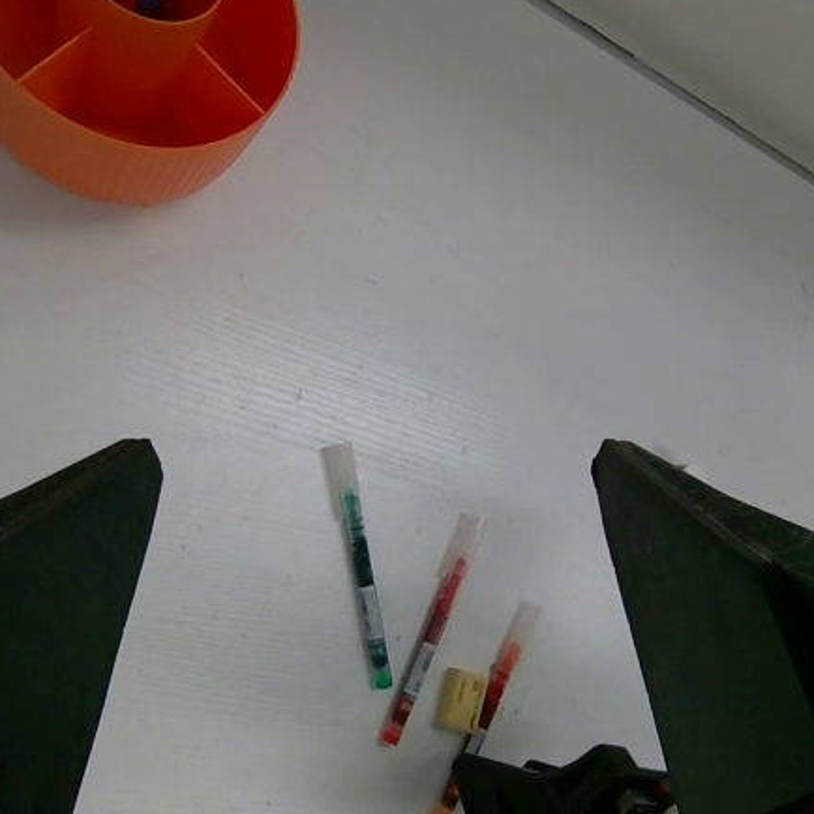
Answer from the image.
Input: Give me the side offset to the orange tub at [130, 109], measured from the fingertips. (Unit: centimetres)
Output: left by 12.8
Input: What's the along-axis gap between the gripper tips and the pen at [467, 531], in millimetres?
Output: 133
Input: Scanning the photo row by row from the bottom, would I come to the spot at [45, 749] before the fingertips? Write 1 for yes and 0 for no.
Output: 1
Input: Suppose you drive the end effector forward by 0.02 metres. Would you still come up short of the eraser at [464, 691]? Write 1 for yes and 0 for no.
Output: 1
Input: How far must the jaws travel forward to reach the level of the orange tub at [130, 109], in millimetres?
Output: 246
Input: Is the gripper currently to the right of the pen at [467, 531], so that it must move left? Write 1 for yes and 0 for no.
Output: 0
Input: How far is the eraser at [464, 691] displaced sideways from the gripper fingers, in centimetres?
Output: right by 4.1
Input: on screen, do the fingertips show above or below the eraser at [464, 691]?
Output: above
